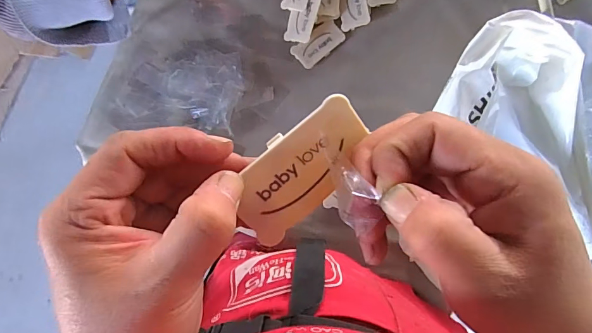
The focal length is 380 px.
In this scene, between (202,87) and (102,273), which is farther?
(202,87)

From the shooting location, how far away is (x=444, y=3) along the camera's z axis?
0.541m

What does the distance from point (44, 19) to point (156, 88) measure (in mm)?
155

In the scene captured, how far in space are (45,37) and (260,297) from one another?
1.418 feet

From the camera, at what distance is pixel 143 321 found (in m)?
0.152

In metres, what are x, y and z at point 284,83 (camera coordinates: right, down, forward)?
(-0.017, -0.122, 0.565)

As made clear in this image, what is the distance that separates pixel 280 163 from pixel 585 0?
60.4cm

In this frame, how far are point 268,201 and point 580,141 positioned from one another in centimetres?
51.1

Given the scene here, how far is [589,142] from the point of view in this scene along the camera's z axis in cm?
50.0

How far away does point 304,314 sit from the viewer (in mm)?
333

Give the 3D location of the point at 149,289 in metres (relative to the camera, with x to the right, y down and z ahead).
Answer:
(-0.058, 0.048, 0.151)

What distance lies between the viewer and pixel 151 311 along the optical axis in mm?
152

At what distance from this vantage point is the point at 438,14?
540 millimetres

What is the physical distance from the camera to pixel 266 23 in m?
0.568

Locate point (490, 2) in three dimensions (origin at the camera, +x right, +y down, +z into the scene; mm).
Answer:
(275, -232, 541)

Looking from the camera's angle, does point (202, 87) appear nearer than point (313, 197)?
No

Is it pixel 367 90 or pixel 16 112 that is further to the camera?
pixel 16 112

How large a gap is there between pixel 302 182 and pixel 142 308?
86mm

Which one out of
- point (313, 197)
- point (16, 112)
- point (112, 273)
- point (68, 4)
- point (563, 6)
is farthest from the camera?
point (16, 112)

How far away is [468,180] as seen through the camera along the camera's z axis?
15.4 cm

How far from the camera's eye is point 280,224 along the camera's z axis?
0.189 meters

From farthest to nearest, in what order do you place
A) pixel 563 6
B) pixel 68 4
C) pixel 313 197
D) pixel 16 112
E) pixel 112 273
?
pixel 16 112 > pixel 563 6 > pixel 68 4 > pixel 313 197 > pixel 112 273

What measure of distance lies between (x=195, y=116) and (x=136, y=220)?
1.294 feet
